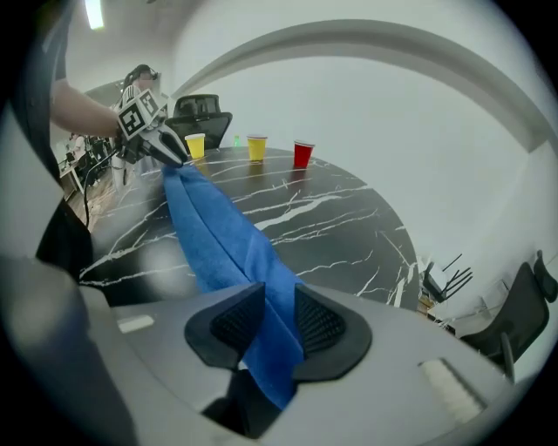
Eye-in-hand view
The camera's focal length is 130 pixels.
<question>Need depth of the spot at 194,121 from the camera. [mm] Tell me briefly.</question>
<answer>Roughly 660 mm.</answer>
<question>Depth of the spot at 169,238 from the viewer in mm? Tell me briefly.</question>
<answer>161 mm from the camera.</answer>
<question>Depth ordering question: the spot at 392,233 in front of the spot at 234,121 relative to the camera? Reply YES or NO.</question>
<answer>YES</answer>
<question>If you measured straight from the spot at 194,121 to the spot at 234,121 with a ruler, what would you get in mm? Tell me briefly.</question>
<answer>Around 559 mm, point to point.</answer>
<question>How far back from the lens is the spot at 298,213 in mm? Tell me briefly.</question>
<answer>240 mm or so.</answer>
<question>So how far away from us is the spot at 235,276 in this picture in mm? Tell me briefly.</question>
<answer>144 mm or so.</answer>
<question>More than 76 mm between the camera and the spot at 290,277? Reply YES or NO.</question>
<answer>YES</answer>
